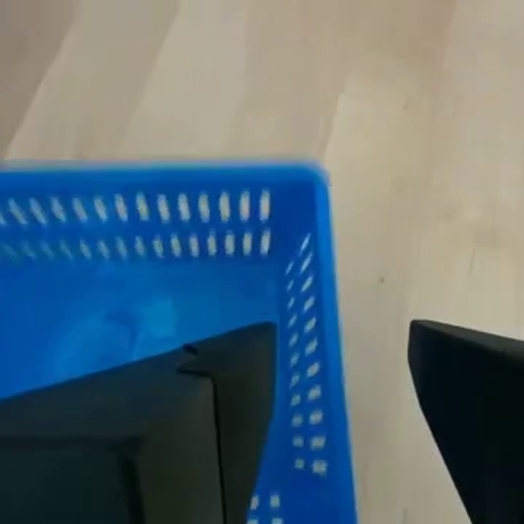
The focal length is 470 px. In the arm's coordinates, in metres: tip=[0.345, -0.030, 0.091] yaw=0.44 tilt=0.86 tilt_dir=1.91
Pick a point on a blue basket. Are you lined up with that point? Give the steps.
Blue basket: at (5, 268)
Going straight down, the gripper lands at: (321, 379)
Error right in the image ≈ -0.120 m
Error up in the image ≈ 0.054 m
Image right, in the arm's axes = (cos(yaw), sin(yaw)) = (cos(0.44), sin(0.44)) = (0.905, 0.426)
Image up, in the arm's axes = (-sin(yaw), cos(yaw)) = (-0.426, 0.905)
Move = error right × image right + error up × image up = -0.120 × (0.905, 0.426) + 0.054 × (-0.426, 0.905) = (-0.132, -0.002) m
Target = tip + move = (0.345, -0.030) + (-0.132, -0.002) = (0.213, -0.032) m
Distance to move = √((-0.132)² + (-0.002)²) = 0.132 m
Lined up (within 0.02 m)? 0.132 ≥ 0.02, so no
